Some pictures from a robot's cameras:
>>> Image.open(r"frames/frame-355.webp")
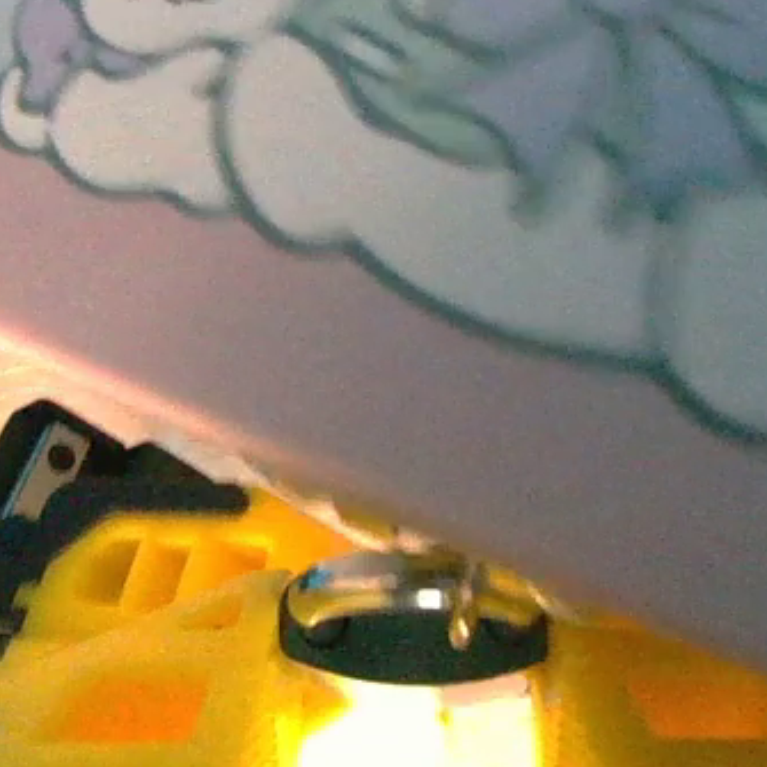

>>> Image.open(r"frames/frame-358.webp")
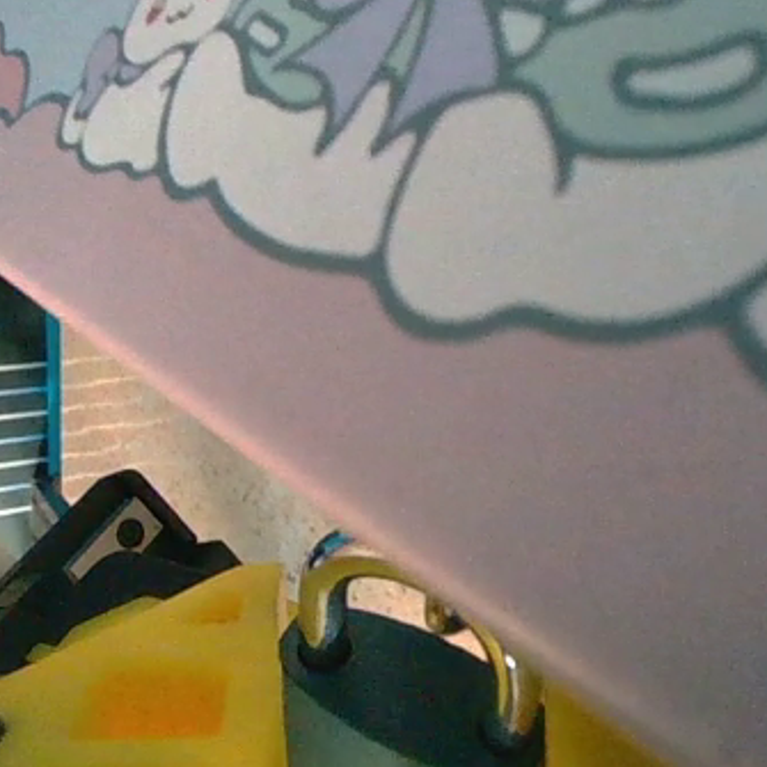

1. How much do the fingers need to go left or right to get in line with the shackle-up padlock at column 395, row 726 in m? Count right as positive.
-0.002
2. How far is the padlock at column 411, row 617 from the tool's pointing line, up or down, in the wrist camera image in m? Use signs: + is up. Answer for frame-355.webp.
0.011
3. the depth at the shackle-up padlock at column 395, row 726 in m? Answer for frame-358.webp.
0.068
